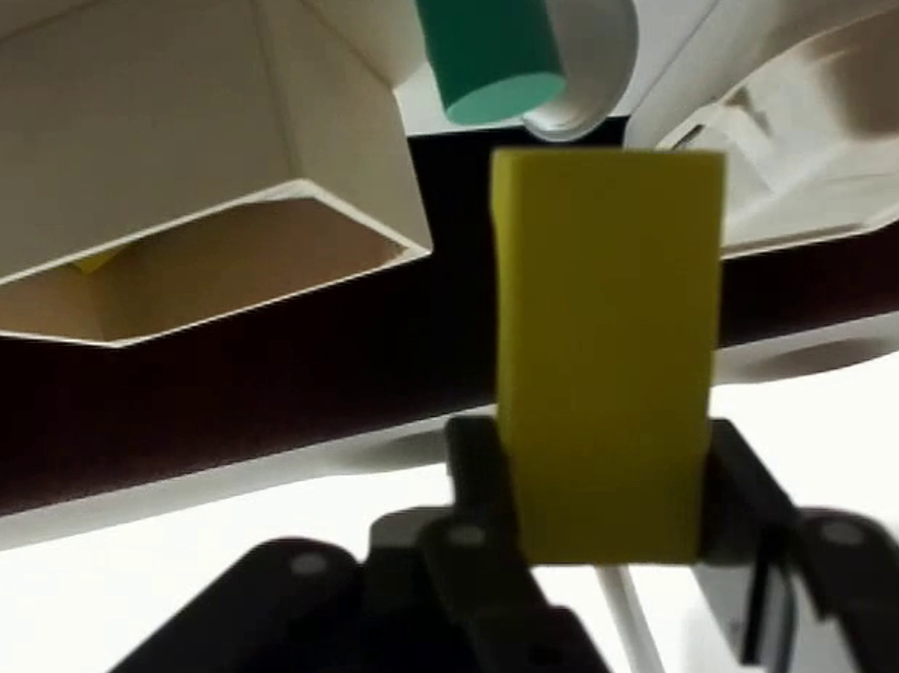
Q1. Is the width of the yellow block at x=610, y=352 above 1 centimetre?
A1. Yes

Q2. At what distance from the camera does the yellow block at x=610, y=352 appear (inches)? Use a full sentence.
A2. The yellow block at x=610, y=352 is at a depth of 5.8 inches.

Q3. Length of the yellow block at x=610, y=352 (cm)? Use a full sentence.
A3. From one end to the other, the yellow block at x=610, y=352 is roughly 6.0 centimetres.

